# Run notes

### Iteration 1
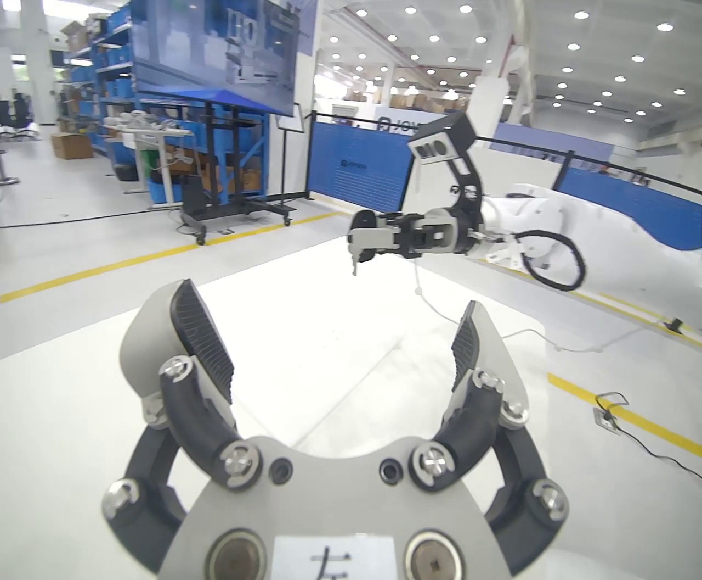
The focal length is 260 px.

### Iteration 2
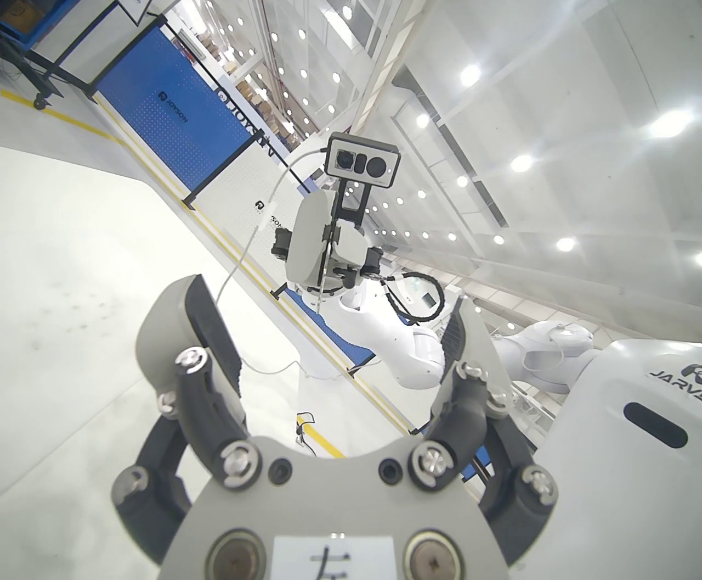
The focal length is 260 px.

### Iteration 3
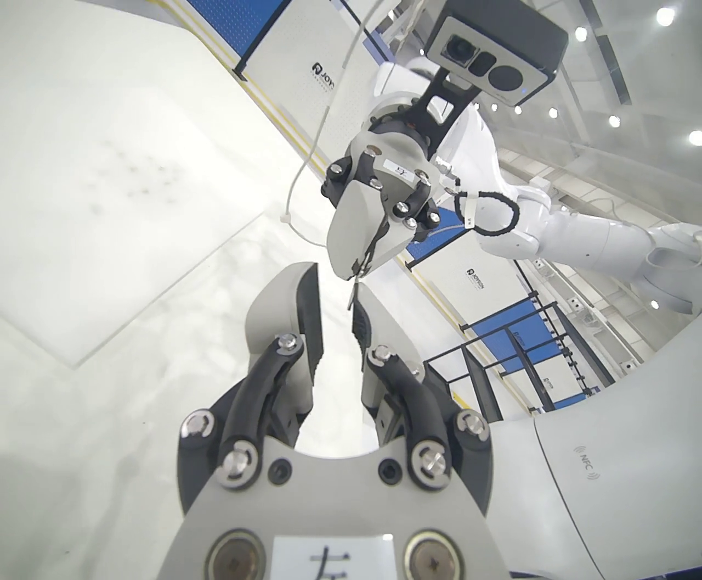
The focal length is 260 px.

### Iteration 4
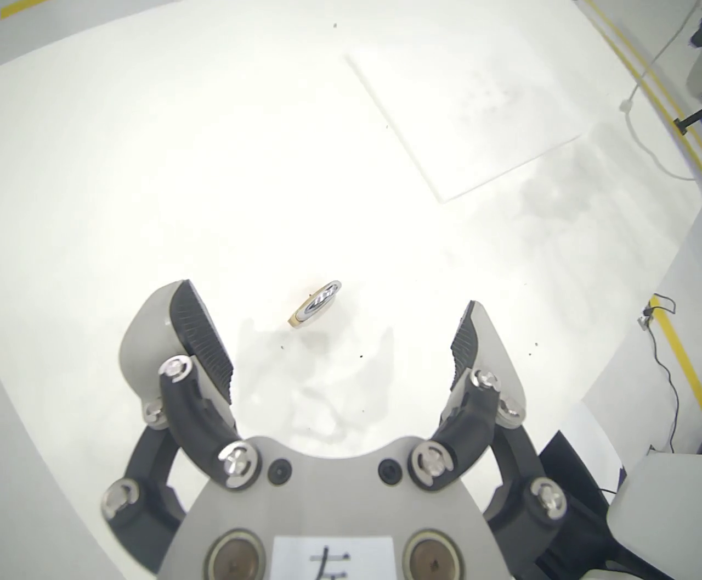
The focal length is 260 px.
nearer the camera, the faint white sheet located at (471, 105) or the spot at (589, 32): the faint white sheet located at (471, 105)
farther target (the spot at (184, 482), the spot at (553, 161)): the spot at (553, 161)
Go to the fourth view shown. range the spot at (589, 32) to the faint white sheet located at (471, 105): 0.43 m
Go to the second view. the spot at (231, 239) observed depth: 2.95 m
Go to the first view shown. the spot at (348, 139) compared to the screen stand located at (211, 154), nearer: the screen stand located at (211, 154)
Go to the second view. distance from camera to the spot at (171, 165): 2.56 m
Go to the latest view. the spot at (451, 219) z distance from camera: 0.27 m
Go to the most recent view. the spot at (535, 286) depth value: 0.29 m
